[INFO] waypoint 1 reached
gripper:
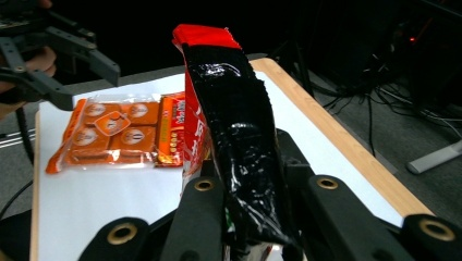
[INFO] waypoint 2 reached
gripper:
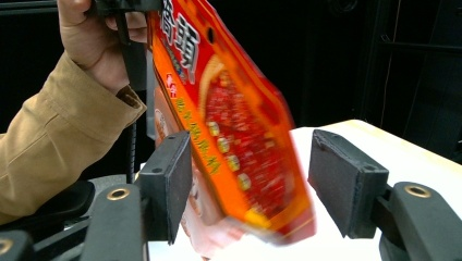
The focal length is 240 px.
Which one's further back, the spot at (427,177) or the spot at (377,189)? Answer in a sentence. Out of the spot at (427,177) and the spot at (377,189), the one further from the camera is the spot at (427,177).
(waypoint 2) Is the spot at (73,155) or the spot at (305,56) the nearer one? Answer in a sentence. In the depth comparison of the spot at (73,155) and the spot at (305,56), the closer one is the spot at (73,155).
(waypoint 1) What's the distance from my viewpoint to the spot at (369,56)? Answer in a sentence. The spot at (369,56) lies at roughly 144.2 centimeters from the camera.
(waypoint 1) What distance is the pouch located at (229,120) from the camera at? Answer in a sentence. Measured from the camera, the pouch located at (229,120) is 7.8 centimeters away.
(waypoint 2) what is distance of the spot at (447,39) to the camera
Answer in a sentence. The spot at (447,39) is at a depth of 106.1 centimeters.
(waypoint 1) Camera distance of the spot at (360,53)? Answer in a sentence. Seen from the camera, the spot at (360,53) lies at a depth of 145.5 centimeters.
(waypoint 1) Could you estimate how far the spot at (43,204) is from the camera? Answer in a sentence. The depth of the spot at (43,204) is 34.8 centimeters.
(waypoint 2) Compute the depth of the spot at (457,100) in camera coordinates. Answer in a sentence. The z-distance from the camera to the spot at (457,100) is 123.3 centimeters.
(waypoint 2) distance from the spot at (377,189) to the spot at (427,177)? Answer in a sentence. The spot at (427,177) lies at a distance from the spot at (377,189) of about 43.1 centimeters.
